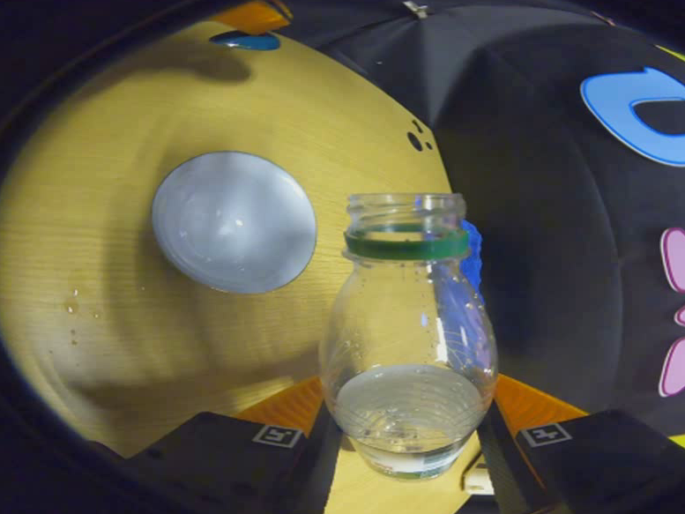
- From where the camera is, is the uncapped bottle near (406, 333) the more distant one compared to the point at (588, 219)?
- No.
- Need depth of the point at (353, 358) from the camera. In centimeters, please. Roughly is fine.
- It's 9 cm away.
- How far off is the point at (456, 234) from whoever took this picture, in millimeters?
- Looks like 81 mm.
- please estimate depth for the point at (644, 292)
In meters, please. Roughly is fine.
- Its depth is about 0.23 m.
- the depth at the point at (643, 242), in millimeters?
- Approximately 235 mm.
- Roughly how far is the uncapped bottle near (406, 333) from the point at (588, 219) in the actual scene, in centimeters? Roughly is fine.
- I get 42 cm.
